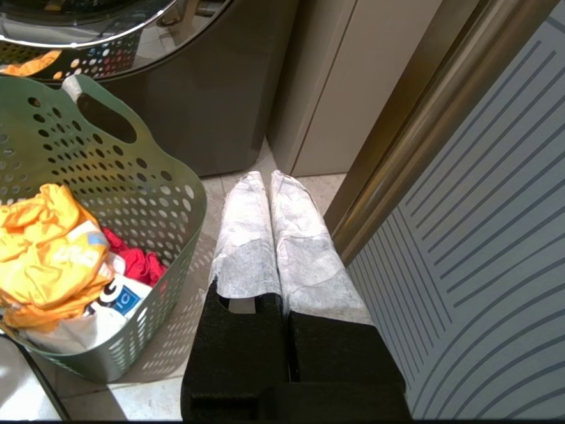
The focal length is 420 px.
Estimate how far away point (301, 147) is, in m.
0.841
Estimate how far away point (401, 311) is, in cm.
37.4
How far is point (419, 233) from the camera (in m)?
0.339
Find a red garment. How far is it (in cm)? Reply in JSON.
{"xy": [144, 267], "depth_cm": 67.6}
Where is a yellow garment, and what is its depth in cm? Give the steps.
Location: (34, 262)
Endpoints: (9, 205), (71, 317)
Apparent size = sqrt((71 - 9)^2 + (317 - 205)^2) = 128 px
True size ≈ 21.1 cm
Depth = focal length * true size / apparent size = 420 * 21.1 / 128 = 69.2 cm
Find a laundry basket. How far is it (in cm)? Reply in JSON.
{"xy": [8, 139], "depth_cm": 64.6}
